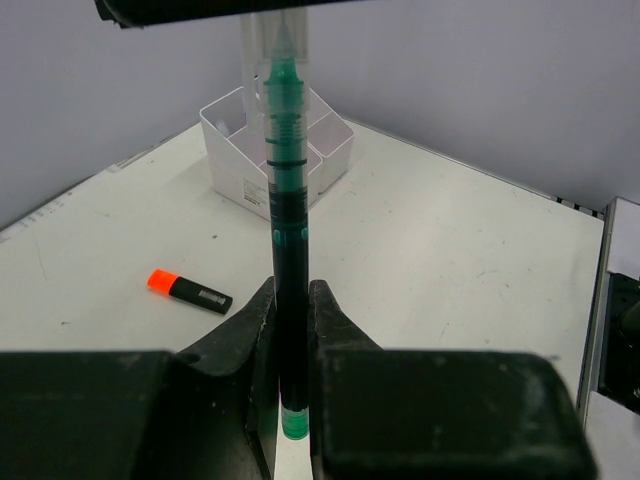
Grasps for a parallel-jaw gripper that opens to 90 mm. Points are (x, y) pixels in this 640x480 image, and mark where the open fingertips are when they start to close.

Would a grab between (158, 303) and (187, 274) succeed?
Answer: Yes

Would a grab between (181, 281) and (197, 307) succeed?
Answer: No

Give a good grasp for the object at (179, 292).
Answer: [[180, 309], [199, 280]]

